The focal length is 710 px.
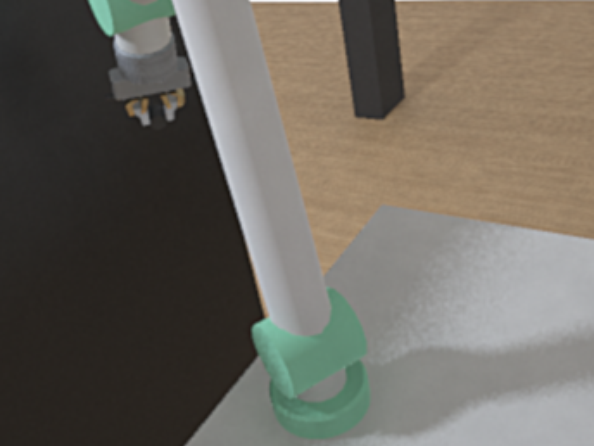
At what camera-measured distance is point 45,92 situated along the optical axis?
946mm

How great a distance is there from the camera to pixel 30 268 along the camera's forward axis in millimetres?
976

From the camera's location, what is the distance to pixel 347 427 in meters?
0.781

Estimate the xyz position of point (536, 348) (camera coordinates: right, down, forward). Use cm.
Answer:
(27.7, 14.5, 84.0)

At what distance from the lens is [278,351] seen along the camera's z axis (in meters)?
0.724

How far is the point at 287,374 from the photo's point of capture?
729 millimetres

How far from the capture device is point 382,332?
2.969ft

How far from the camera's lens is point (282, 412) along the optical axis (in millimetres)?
783

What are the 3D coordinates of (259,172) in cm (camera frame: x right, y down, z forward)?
(-3.4, -4.7, 65.4)

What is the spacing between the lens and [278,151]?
0.658 metres

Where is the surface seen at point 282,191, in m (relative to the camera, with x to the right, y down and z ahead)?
(-0.014, -0.030, 0.669)

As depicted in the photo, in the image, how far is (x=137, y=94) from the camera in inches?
35.36
